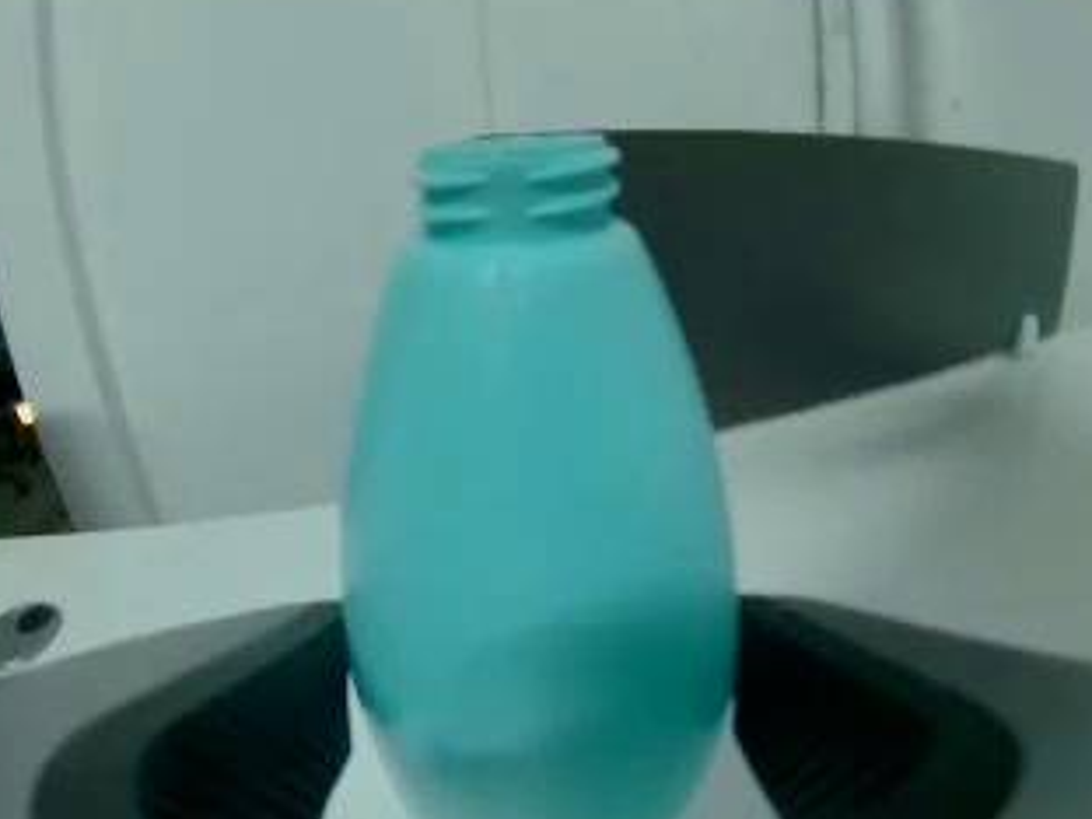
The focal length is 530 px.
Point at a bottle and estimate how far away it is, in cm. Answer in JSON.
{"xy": [537, 512], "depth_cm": 5.8}
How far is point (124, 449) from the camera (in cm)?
49.3
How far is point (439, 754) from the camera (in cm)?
6.6
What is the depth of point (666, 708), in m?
0.065
